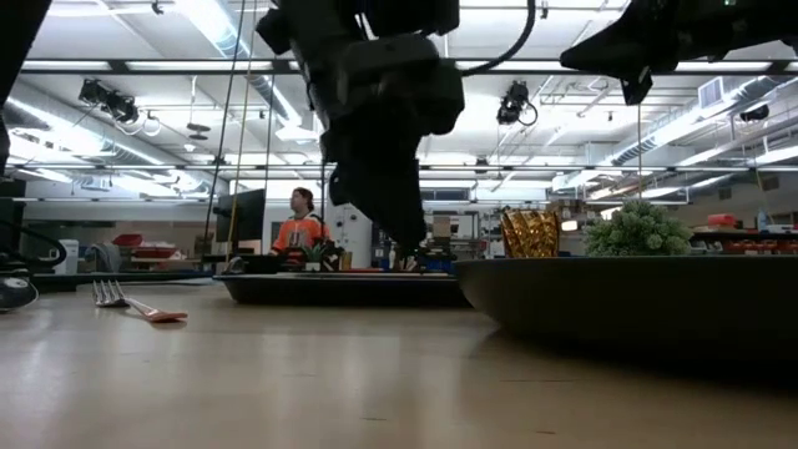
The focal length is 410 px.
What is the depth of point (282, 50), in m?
0.344
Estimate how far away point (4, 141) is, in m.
0.388
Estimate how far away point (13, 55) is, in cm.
38.1
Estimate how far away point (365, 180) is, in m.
0.261
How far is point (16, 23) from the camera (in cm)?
37.4
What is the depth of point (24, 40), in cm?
38.4
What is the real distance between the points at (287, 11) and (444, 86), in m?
0.132
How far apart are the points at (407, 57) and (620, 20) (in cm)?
29.0
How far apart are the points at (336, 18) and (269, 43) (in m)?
0.069
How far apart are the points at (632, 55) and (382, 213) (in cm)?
28.5
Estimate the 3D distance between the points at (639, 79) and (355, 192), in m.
0.378
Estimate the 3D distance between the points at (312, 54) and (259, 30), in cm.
5.9
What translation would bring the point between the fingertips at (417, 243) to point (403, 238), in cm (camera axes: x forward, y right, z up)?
1.1, -0.9, 0.3
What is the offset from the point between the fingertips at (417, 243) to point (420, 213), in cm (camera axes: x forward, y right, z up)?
-1.3, 0.2, 2.0
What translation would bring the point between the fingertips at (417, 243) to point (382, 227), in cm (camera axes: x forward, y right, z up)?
1.6, -2.5, 1.1
